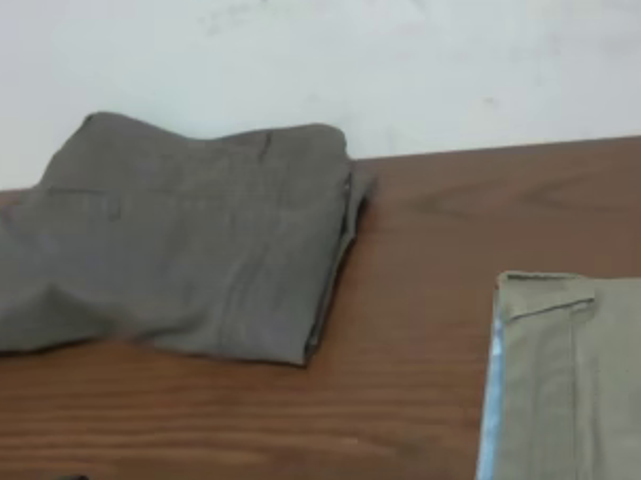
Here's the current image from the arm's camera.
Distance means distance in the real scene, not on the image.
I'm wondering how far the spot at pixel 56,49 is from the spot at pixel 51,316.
As the crow flies, the spot at pixel 51,316 to the spot at pixel 56,49 is 25.6 cm.

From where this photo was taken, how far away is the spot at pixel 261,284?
The range from the camera to the spot at pixel 261,284 is 41.3 cm.

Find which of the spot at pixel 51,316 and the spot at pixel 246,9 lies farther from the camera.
Checking the spot at pixel 51,316 against the spot at pixel 246,9, the farther from the camera turns out to be the spot at pixel 246,9.

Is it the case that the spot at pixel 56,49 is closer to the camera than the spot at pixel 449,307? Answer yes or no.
no

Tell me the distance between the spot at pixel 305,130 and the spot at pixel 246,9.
The Euclidean distance from the spot at pixel 305,130 to the spot at pixel 246,9 measures 10.0 cm.

